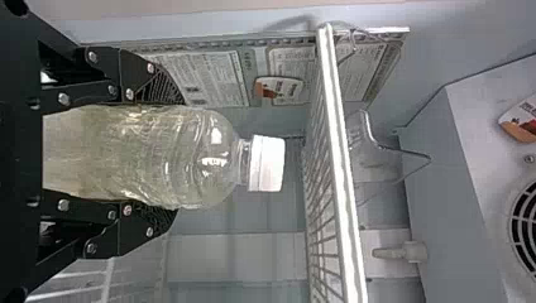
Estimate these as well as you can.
How wide is the white cap from the gripper's point of view (millimetres)? Just the number.
18
How far off is the bottle from whoever took this picture (millimetres)? Just the number.
131
Tell which is farther away: the printed notice @ (207, 75) or the white cap.
printed notice
How far is the bottle @ (164, 155) from the white cap @ (267, 162) (millimetres)? Just the number.
52
length the white cap please
(Unit: millimetres) Just the number.
30
